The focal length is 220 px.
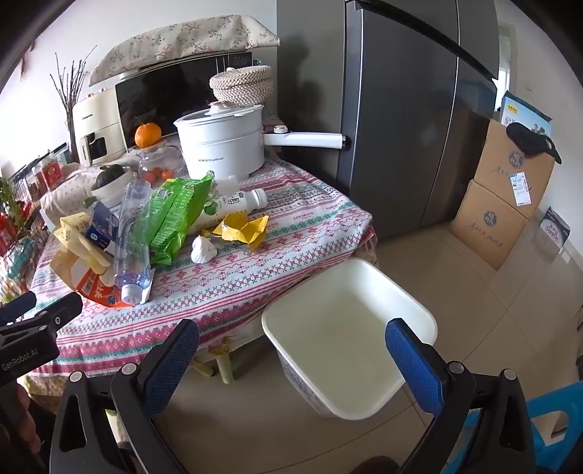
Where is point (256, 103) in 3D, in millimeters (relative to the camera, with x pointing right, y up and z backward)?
(-96, 402, -487)

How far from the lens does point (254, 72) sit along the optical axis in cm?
40.4

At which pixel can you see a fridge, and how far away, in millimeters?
[401,109], 456 millimeters

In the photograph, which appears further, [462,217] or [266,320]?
[462,217]

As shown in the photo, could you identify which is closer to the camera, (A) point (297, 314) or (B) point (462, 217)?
(A) point (297, 314)

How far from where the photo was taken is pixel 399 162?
0.577 m

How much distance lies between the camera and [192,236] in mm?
384

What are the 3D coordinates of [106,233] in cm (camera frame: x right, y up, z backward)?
(-30.9, 3.8, -27.5)

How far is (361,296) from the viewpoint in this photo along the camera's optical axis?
0.437 metres

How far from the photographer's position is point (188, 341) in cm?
9.4

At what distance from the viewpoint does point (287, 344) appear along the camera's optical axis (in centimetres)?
42.5

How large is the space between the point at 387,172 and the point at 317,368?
21.81 inches

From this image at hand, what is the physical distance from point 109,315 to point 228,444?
379mm

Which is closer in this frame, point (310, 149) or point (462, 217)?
point (310, 149)

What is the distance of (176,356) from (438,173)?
923 millimetres

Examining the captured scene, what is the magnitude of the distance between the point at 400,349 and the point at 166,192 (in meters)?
0.441

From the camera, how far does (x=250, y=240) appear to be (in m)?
0.321

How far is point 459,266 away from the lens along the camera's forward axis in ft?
2.468

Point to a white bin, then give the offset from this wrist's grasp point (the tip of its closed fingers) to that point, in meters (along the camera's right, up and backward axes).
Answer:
[350,328], offset (0.126, -0.124, -0.342)
